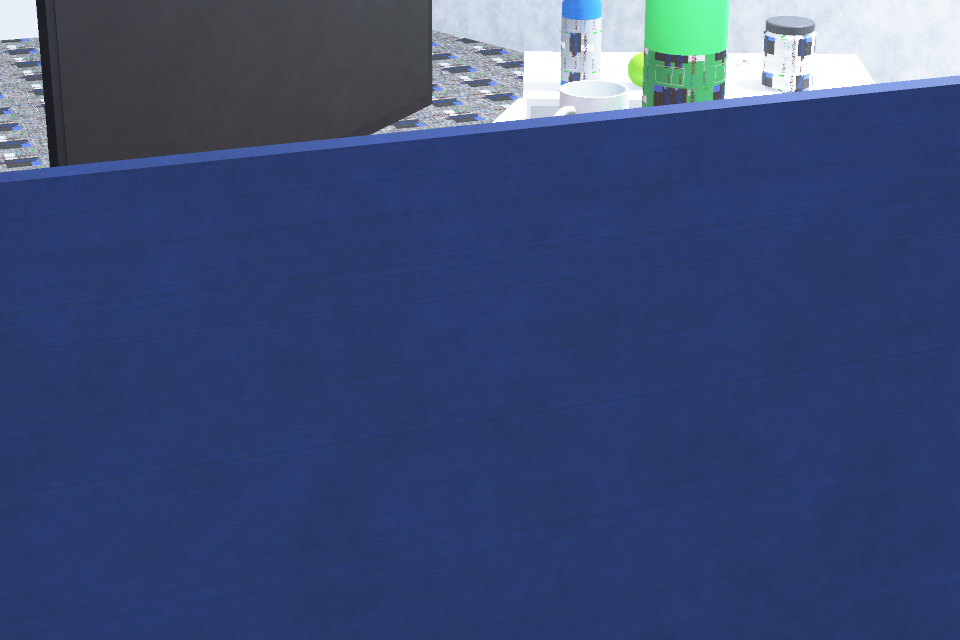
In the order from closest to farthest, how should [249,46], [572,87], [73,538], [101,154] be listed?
[73,538], [101,154], [249,46], [572,87]

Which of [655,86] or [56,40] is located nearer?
[56,40]

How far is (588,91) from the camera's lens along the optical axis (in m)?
2.149

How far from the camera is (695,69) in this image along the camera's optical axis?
6.510 ft

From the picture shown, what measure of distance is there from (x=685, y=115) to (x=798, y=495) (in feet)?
1.017

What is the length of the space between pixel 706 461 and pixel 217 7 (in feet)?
1.702

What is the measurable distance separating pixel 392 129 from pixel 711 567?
150.27 inches

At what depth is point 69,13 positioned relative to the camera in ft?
4.322

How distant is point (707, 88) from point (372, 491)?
890 mm

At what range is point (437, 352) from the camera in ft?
4.011

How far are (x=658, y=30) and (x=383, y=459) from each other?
88.0 centimetres

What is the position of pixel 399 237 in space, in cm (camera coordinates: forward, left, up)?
(118.5, 5.0, 5.1)

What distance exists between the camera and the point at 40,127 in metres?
5.106

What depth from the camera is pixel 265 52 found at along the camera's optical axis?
1.549 meters

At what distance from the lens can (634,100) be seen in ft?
9.806

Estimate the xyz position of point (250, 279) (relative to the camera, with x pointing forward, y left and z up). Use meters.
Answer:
(1.159, 0.140, 0.025)

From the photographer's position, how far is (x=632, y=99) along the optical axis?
9.805 ft

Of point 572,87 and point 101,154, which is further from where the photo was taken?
point 572,87

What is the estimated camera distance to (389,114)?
175.6 cm

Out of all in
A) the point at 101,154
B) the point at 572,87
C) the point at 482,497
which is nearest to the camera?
the point at 482,497

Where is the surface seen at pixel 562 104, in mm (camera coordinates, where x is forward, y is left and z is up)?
(2104, -91, 238)

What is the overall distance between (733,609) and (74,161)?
573 mm

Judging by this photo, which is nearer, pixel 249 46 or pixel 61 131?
pixel 61 131
